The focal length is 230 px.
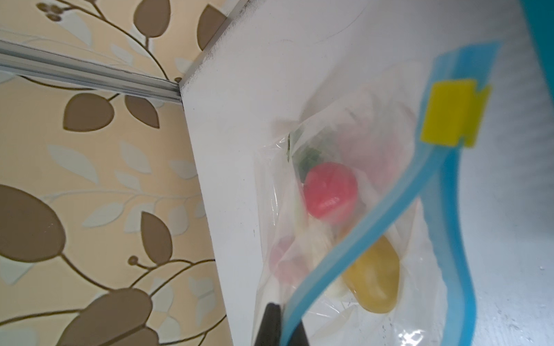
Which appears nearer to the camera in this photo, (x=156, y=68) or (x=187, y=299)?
(x=187, y=299)

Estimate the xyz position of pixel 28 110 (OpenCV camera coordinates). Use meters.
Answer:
(-0.400, -0.094, 0.384)

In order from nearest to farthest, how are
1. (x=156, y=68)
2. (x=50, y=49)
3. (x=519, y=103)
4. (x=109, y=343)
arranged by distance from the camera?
(x=519, y=103), (x=109, y=343), (x=50, y=49), (x=156, y=68)

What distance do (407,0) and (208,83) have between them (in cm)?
37.0

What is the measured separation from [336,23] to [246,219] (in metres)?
0.31

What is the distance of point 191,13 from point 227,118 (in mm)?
187

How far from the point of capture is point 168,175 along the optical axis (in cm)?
51.8

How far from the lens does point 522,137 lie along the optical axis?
18.3 cm

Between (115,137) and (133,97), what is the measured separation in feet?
0.33

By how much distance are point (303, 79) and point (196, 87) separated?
0.29 metres

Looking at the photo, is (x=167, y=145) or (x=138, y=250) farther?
(x=167, y=145)

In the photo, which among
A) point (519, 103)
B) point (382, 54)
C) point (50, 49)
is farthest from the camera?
point (50, 49)

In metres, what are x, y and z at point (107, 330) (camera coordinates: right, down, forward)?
(-0.285, 0.249, 0.382)

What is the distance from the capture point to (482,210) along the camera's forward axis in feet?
0.65

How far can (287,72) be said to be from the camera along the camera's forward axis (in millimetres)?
342

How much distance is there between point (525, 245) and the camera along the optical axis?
0.18m

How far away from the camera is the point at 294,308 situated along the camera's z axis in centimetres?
8.3

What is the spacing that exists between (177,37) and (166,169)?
25.5cm

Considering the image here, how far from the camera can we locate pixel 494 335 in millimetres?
196

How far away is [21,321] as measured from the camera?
319 millimetres

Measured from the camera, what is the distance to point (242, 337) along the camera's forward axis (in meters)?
0.46

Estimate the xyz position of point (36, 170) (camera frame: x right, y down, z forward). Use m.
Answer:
(-0.378, -0.003, 0.371)

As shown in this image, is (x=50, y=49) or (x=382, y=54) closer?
(x=382, y=54)
